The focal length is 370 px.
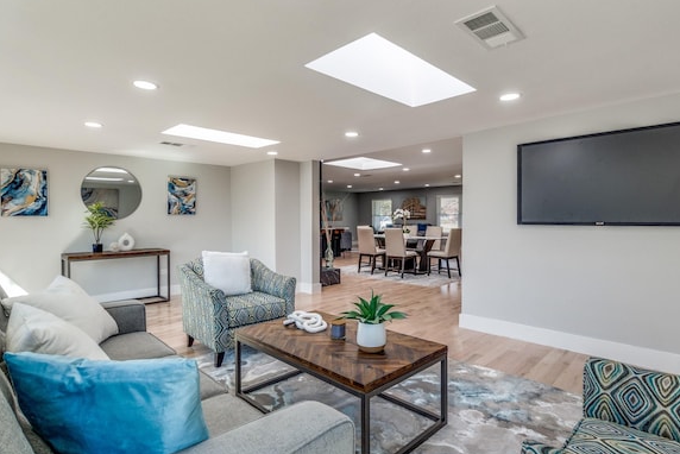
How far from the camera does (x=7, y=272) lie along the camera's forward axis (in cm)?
468

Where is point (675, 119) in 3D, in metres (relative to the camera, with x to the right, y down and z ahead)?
(2.55, -0.82, 2.71)

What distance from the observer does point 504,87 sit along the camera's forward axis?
2601 mm

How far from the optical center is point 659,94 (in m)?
2.75

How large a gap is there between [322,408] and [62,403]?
2.12ft

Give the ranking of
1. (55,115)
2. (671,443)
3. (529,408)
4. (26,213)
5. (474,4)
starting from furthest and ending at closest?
(26,213)
(55,115)
(529,408)
(474,4)
(671,443)

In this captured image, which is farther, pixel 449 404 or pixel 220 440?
pixel 449 404

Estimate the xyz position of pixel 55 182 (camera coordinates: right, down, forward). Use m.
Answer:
(-3.69, -0.57, 4.95)

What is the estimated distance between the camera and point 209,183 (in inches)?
251

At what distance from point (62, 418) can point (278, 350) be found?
1.32 meters

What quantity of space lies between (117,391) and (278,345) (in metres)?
1.36

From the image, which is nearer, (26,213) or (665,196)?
(665,196)

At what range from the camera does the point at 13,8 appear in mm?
1731

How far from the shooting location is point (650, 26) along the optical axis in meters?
1.78

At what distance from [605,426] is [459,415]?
993mm

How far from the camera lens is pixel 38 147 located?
4.84 meters

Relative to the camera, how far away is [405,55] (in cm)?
285

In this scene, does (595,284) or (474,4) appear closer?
(474,4)

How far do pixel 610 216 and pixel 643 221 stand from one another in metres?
0.23

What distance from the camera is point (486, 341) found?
3.55 m

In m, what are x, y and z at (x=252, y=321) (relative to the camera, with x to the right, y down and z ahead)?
(-0.73, 0.80, 3.11)

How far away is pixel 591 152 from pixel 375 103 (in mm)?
1905

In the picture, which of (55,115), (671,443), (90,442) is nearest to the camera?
(90,442)
